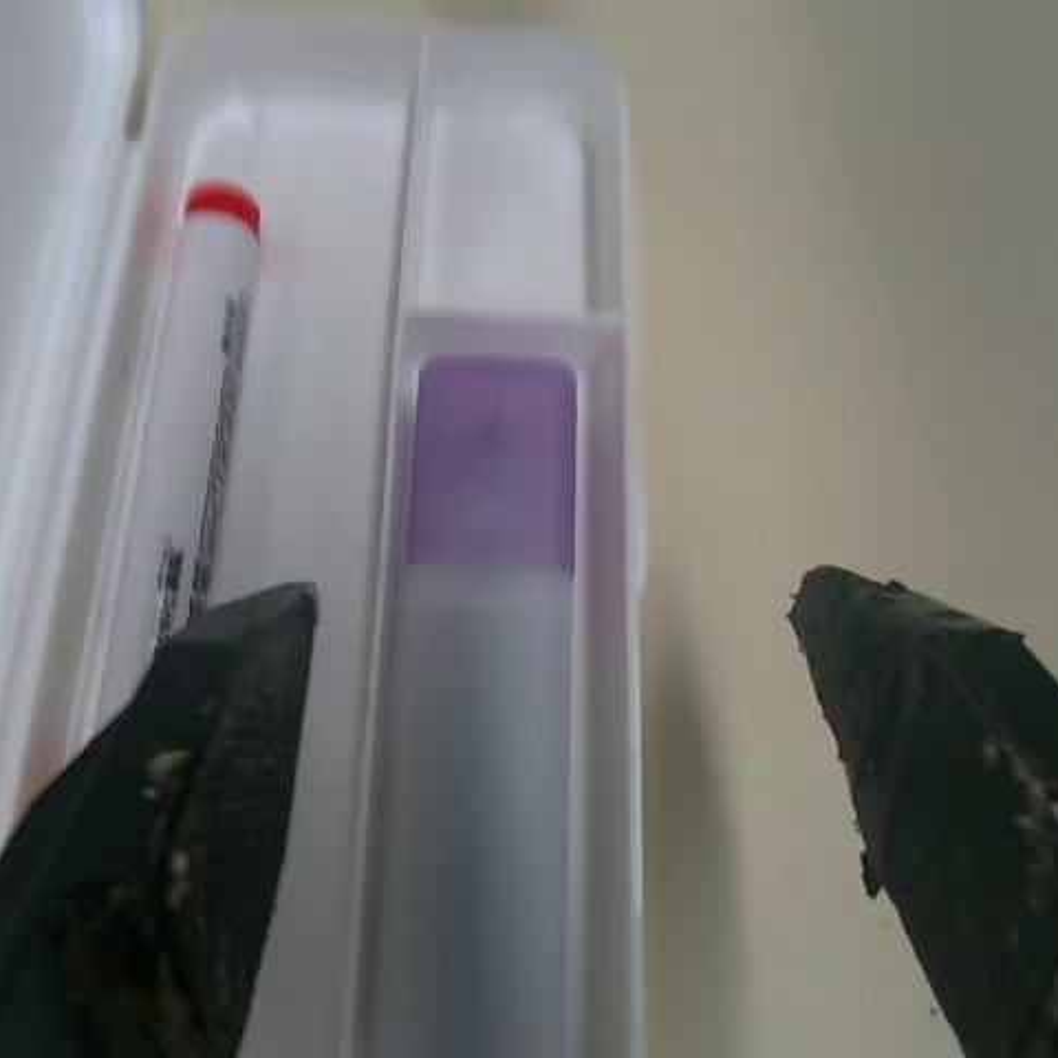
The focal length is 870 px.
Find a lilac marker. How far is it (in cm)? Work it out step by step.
Location: (472, 926)
Edge pixels: (389, 706), (570, 709)
Size in pixels = sqrt((570 - 389)^2 + (709 - 706)^2) = 181 px
Physical size: about 2.9 cm
Depth = focal length * physical size / size in pixels = 870 * 2.9 / 181 = 13.9 cm
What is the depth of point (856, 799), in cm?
9.0
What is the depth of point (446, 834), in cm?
13.2
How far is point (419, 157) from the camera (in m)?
0.170
